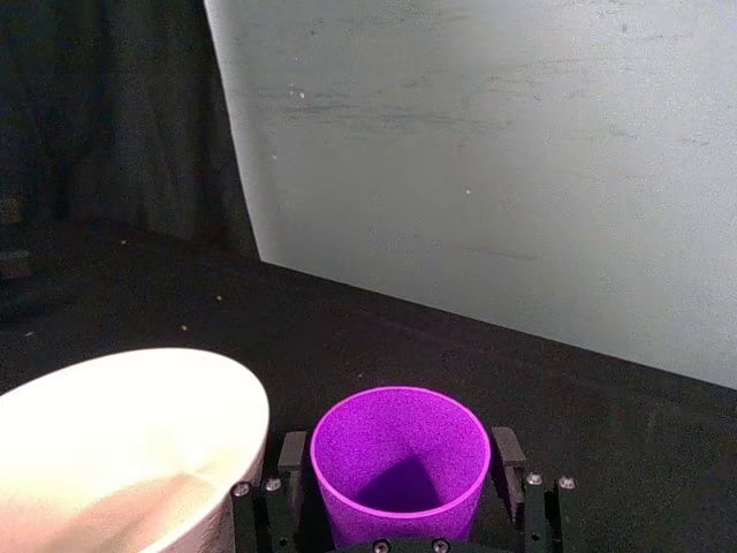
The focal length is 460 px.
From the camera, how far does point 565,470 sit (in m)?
0.260

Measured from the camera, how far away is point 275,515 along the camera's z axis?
0.127 meters

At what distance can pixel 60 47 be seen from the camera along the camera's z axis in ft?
2.338

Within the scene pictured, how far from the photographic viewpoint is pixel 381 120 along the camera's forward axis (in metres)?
0.730

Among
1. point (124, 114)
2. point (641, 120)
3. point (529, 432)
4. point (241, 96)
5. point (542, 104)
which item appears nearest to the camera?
point (529, 432)

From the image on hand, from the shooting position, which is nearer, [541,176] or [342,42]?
[541,176]

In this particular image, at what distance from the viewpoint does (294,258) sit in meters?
0.969

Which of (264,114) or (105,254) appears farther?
(264,114)

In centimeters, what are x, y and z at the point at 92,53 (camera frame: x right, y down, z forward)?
(-45.5, -37.0, 74.3)

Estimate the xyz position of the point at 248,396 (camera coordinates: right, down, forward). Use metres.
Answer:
(-0.056, 0.056, 0.213)

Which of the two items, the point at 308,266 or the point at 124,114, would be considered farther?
the point at 308,266

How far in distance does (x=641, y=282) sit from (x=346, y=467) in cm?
57.4

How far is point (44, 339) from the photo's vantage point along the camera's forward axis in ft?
1.379

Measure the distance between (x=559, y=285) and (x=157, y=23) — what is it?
778 millimetres

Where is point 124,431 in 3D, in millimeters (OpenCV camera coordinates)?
(-127, 81, 235)

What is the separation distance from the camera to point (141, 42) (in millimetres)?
763

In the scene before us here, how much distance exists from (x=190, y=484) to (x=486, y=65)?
601 millimetres

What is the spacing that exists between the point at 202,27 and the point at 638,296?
80.4 cm

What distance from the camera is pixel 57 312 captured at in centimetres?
46.0

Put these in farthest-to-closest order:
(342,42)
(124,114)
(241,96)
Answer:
(241,96), (124,114), (342,42)

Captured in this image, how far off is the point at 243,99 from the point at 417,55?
391 millimetres

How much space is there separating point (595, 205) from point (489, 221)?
5.83 inches

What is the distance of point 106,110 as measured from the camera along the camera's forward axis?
783 mm
